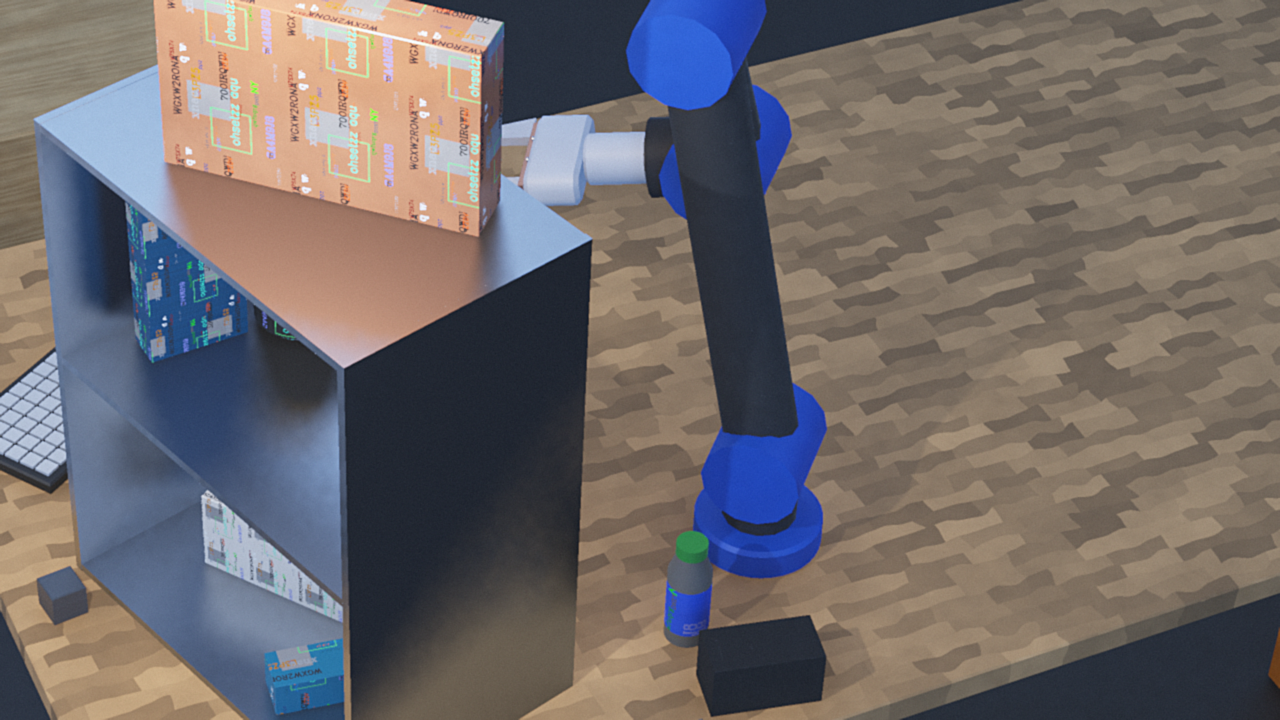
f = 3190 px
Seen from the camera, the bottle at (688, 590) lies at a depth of 2.95 m.
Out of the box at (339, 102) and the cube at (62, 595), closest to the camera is the box.
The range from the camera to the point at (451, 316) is 2.54 m.
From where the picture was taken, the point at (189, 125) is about 2.64 m away.
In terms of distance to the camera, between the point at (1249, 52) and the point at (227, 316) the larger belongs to the point at (1249, 52).
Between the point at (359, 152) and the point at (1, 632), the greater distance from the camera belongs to the point at (1, 632).
